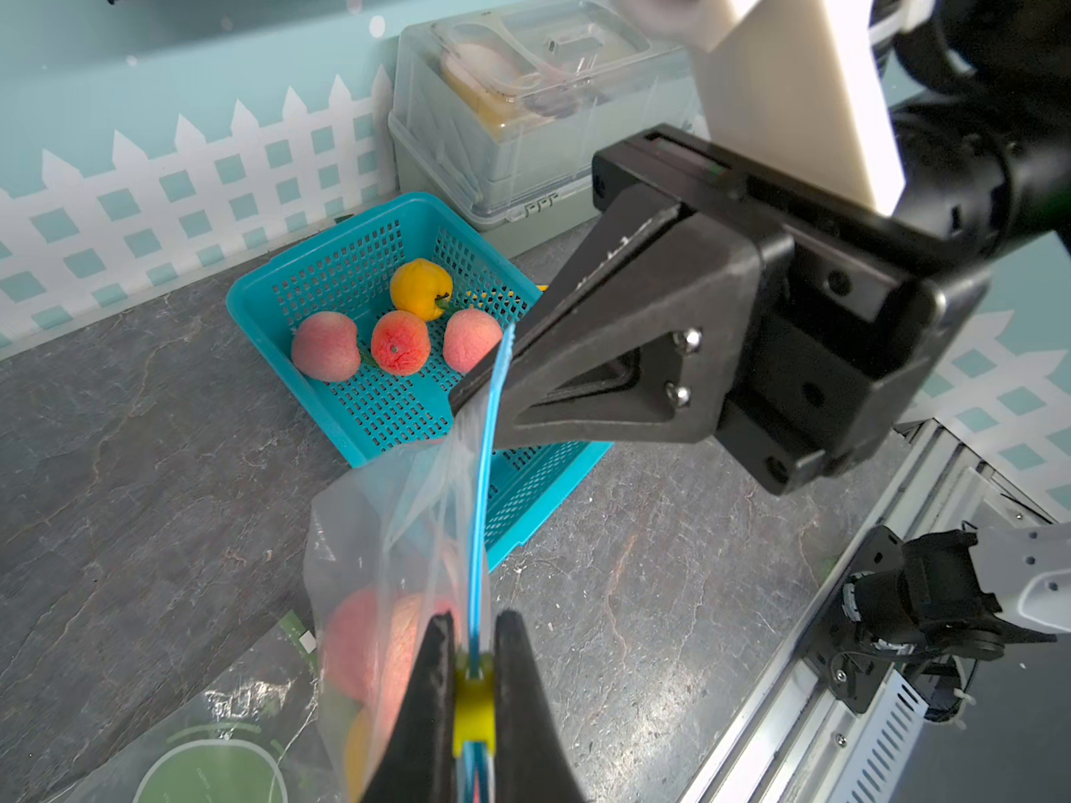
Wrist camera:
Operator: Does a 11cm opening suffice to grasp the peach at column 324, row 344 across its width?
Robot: yes
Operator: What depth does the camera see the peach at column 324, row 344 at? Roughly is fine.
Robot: 47cm
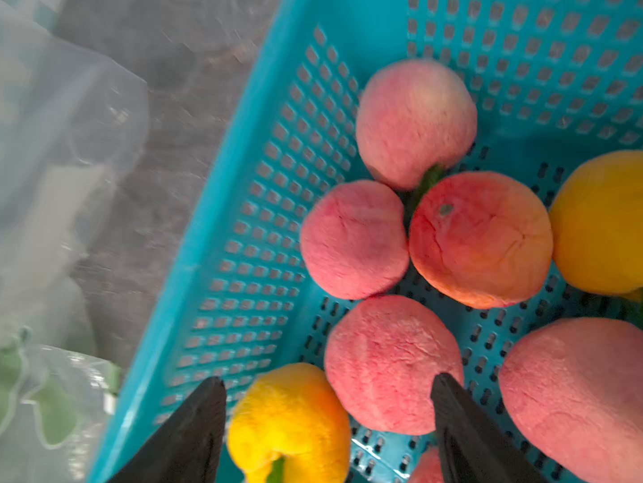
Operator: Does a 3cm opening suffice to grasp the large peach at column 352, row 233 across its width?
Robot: no
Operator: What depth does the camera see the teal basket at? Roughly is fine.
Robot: 14cm
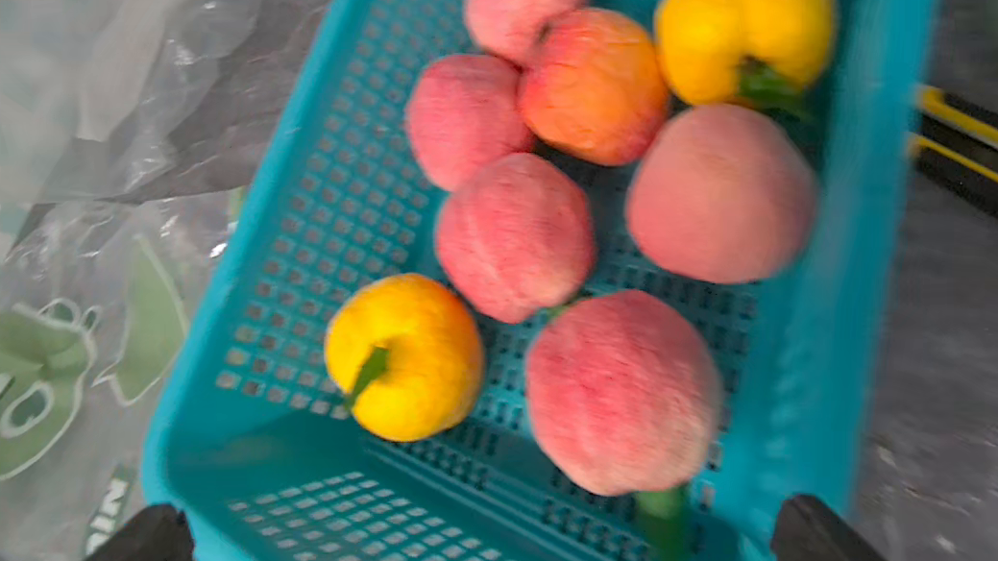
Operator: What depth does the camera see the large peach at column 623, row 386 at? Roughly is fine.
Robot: 23cm
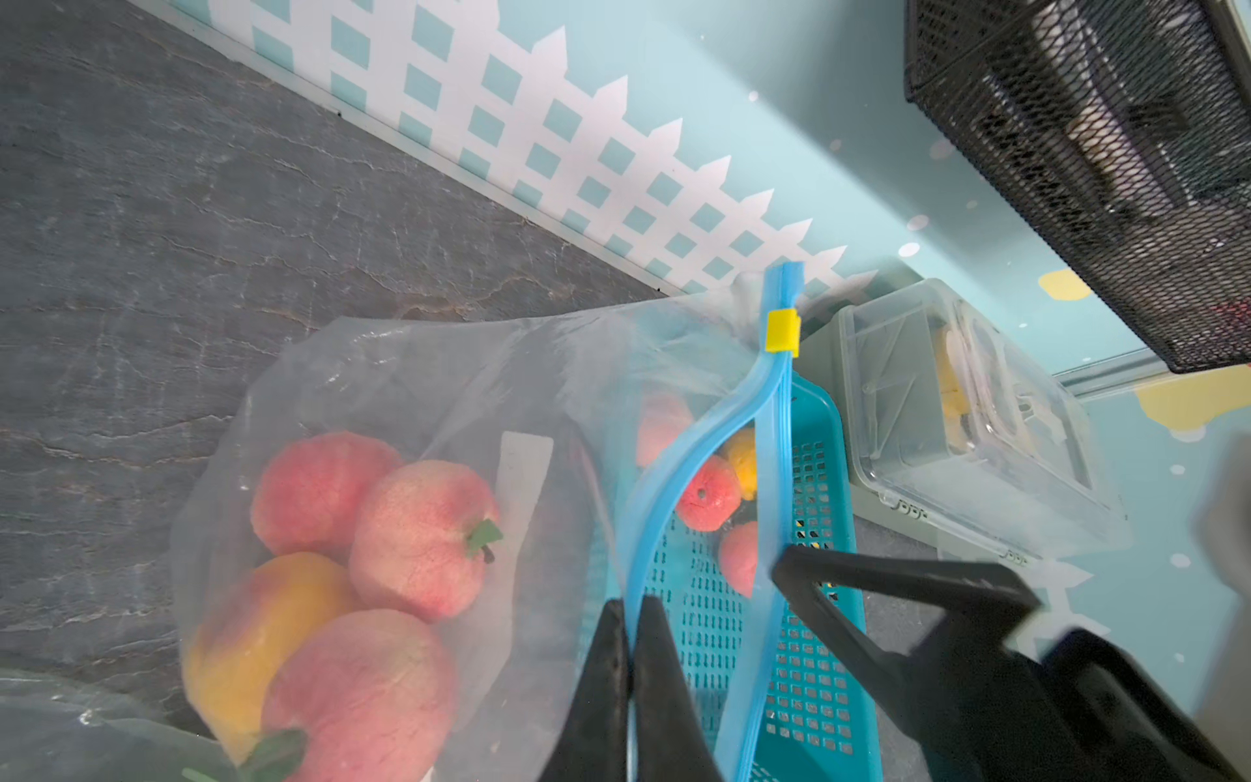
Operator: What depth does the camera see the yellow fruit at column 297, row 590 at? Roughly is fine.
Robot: 22cm
